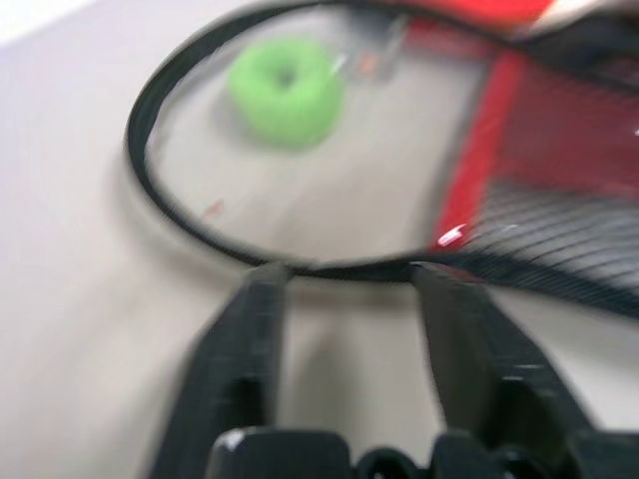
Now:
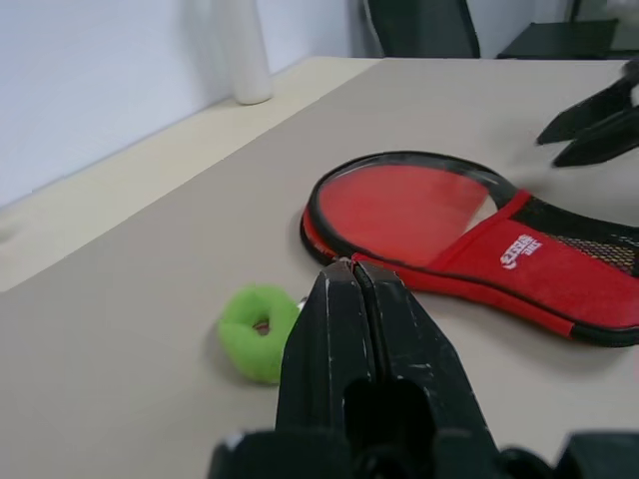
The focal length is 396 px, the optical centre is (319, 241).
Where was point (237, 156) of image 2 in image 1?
out of view
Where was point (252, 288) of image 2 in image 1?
[274, 42]
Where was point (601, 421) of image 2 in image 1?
out of view
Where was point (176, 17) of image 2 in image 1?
out of view
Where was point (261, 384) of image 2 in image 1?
[283, 154]
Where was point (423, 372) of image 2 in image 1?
on the gripper
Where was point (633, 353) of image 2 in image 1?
out of view
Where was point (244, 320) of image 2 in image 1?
[263, 77]
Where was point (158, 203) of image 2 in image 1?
out of view
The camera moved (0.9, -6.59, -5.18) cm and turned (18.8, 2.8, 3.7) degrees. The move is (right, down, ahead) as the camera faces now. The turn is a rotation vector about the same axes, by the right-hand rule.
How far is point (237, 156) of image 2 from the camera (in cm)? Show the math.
Same point in image 1: out of view, so can't triangulate
Depth by eye ≈ 53.2 cm
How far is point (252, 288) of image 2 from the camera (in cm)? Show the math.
Same point in image 1: (274, 42)
Lens distortion: small
Corrected for the turn = (274, 42) rotated by (-18.8, -2.8, -3.7) degrees = (252, 189)
Disparity in y = 189 - 288 = -99 px
Pixels from centre = 189 - 241 = -52 px
Depth = (focal length * move down - pixels from centre * move ahead) / disparity = (396 * (-6.59) - (-52) * (-5.18)) / (-99) = (-2609.64 - 269.36) / (-99) = -2879 / (-99) = 29.1 cm
